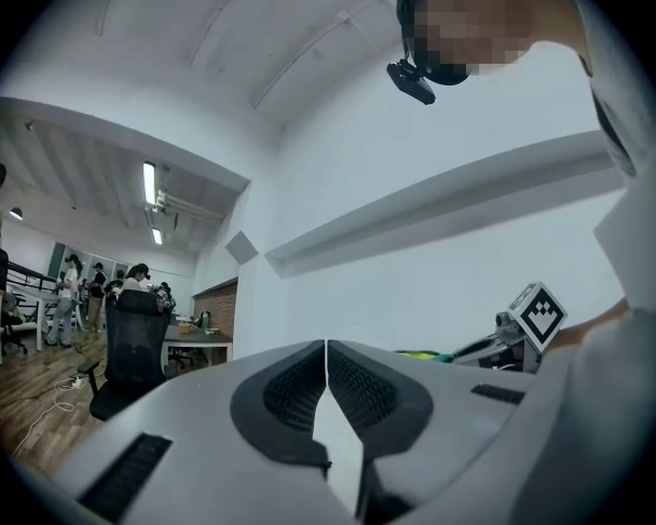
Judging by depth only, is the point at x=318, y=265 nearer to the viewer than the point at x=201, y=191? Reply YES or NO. YES.
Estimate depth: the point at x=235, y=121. Approximately 45.7 in.
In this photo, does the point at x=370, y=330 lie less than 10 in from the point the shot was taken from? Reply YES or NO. NO.
